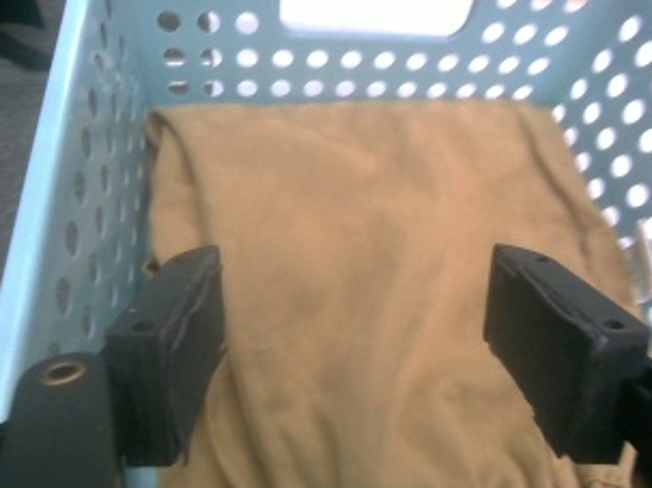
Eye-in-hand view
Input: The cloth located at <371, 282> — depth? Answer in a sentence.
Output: It's about 165 mm away.
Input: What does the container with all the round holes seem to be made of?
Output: Plastic
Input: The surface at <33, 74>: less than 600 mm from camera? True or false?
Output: false
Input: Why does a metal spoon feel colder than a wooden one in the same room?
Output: Metal conducts heat away from your hand faster than wood does.
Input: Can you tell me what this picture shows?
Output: A robot gripper's two dark fingers are held over a piece of brown fabric lying in a light blue basket with round holes.
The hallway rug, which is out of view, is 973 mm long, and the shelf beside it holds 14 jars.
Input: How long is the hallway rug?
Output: 973 mm
